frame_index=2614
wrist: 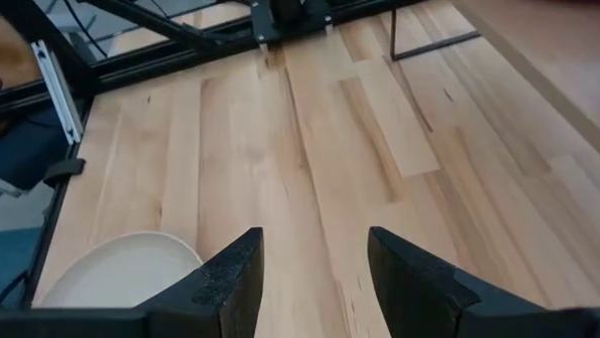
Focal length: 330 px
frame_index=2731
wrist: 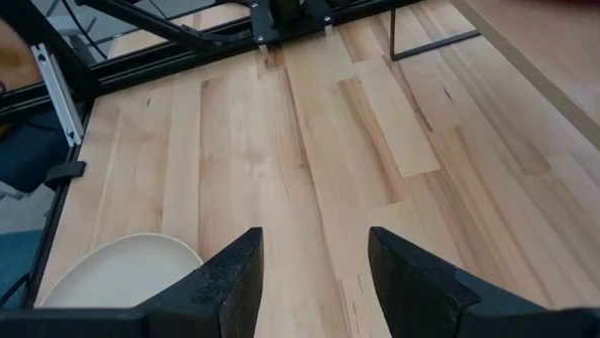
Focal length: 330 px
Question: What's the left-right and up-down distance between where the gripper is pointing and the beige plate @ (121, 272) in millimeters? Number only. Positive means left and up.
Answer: [197, -161]

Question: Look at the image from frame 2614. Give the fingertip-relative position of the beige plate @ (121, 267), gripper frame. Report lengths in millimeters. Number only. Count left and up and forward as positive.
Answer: [198, -157, 208]

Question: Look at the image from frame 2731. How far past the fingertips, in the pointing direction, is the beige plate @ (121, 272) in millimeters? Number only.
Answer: 205

